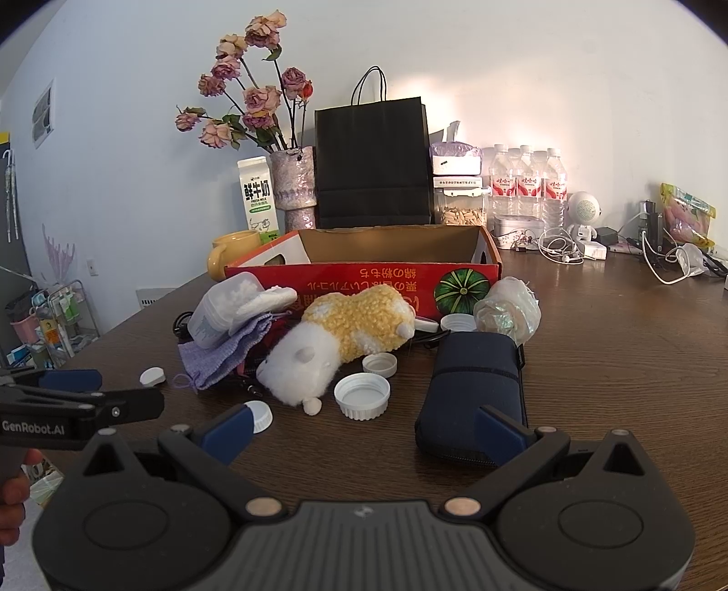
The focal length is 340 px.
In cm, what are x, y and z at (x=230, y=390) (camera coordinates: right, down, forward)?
(-12.1, 5.6, 28.7)

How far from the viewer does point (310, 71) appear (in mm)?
685

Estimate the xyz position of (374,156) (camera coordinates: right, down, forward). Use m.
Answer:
(0.021, -0.369, 0.662)

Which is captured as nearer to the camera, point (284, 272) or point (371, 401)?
point (371, 401)

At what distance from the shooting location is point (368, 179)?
0.689 m

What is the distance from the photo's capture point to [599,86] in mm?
502

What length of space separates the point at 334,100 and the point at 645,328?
820mm

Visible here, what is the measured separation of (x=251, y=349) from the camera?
296 millimetres

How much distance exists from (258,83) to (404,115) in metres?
0.468

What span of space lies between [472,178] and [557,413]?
52.4 cm

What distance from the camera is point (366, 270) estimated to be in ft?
1.155

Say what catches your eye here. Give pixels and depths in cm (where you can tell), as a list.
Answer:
- plush sheep (337, 337): 27.4 cm
- clear plastic jar (223, 307)
- crumpled plastic bag (508, 309): 28.5 cm
- navy case (478, 382): 22.1 cm
- open red cardboard box (364, 277): 35.7 cm

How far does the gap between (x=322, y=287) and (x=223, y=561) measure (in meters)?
0.346

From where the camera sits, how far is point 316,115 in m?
0.654

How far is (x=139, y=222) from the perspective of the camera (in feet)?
3.493

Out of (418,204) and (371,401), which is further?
(418,204)

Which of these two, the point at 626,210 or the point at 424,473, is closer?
the point at 424,473

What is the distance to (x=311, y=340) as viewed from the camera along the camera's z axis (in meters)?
0.260
